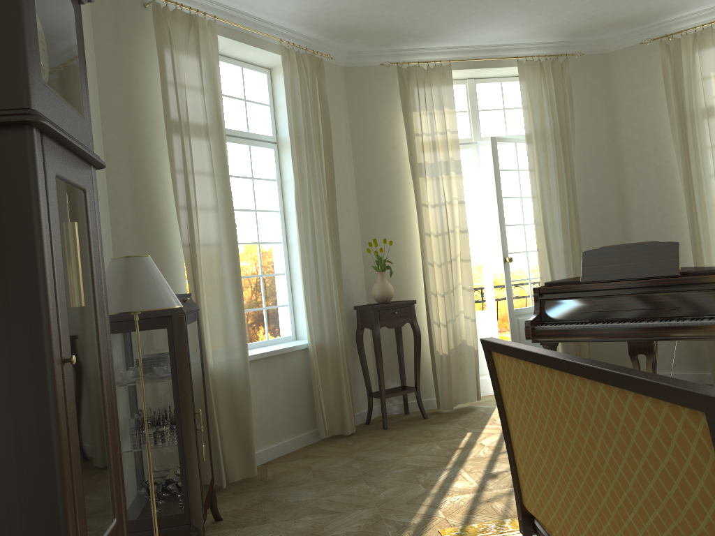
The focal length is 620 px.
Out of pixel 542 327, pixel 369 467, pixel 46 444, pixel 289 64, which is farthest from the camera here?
pixel 289 64

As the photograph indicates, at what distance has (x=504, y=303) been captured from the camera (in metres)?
13.8

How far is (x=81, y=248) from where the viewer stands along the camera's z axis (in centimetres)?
175

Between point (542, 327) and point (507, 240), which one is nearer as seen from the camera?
point (542, 327)

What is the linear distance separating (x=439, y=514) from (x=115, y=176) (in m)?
2.92

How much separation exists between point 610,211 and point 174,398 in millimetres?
5101

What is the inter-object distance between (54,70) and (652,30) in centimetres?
621

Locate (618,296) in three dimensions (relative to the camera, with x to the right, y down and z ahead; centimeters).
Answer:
(200, 22, 474)

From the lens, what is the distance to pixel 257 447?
485cm

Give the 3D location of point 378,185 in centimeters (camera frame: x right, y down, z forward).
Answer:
(21, -82, 620)

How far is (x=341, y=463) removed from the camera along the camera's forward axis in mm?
4667

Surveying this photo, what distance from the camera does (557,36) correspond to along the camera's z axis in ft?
20.4

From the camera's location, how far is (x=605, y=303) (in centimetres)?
479

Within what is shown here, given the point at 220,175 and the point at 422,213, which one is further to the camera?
the point at 422,213

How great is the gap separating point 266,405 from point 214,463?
74 centimetres

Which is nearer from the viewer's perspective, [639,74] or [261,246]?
[261,246]

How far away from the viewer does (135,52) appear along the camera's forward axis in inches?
169

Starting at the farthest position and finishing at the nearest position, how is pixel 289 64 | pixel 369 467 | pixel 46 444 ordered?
pixel 289 64, pixel 369 467, pixel 46 444

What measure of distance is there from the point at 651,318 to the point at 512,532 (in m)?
2.21

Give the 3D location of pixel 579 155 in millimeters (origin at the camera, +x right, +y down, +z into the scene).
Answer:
(2329, -1181, 6486)

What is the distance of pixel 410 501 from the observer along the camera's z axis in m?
3.74

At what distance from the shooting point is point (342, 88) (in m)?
6.14

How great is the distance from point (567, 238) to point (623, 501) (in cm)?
495
